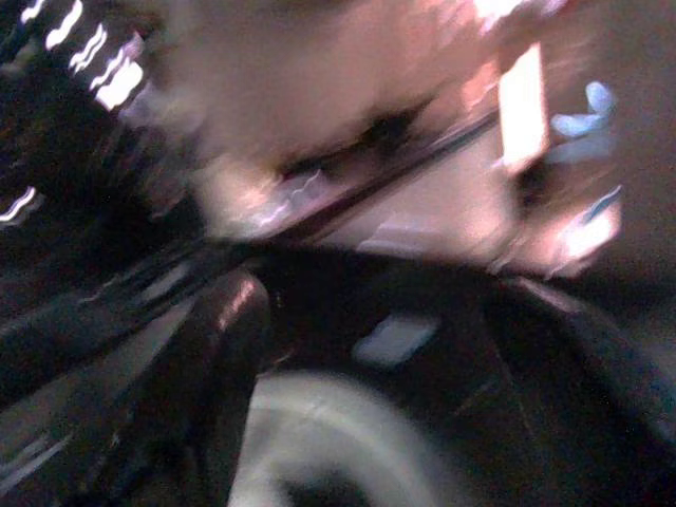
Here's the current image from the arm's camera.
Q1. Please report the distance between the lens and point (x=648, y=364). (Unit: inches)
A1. approx. 2.6 in

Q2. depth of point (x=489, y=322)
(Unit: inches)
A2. approx. 4.1 in

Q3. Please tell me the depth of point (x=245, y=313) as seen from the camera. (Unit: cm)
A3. approx. 8.5 cm

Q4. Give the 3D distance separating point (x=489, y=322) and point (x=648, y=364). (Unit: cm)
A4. approx. 4.0 cm

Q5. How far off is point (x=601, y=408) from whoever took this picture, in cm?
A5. approx. 6.3 cm

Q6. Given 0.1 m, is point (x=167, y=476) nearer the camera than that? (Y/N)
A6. Y

